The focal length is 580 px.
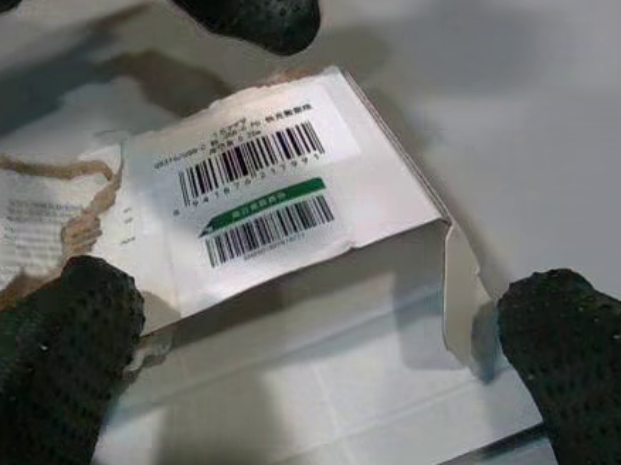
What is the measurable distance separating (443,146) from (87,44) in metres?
0.147

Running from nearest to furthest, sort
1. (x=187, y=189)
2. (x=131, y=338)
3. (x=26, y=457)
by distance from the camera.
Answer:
(x=26, y=457) → (x=131, y=338) → (x=187, y=189)

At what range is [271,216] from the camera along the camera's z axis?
4.50 inches

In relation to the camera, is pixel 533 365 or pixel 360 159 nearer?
pixel 533 365

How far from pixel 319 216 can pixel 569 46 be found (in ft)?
0.353

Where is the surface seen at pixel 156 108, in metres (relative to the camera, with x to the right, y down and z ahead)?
(-0.049, -0.040, 0.181)

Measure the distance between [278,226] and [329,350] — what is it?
0.089 ft

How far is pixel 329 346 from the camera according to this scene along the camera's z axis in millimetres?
115

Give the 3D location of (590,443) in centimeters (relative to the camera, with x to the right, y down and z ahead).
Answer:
(3.6, 2.7, 7.4)

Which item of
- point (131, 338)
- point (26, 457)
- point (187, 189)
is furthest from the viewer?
point (187, 189)

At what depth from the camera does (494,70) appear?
6.69 inches

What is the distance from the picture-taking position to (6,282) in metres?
0.117

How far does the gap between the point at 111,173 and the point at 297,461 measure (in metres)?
0.083

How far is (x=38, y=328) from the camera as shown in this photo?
2.84 inches

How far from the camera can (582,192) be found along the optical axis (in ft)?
0.436

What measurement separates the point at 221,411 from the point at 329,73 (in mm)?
83

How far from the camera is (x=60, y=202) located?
0.137 m

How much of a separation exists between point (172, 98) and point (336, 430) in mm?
123

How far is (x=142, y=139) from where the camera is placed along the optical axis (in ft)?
0.476

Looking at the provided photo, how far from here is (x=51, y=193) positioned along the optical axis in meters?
0.138

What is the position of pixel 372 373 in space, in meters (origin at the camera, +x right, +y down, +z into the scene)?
(0.012, 0.027, 0.109)

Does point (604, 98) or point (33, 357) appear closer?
point (33, 357)
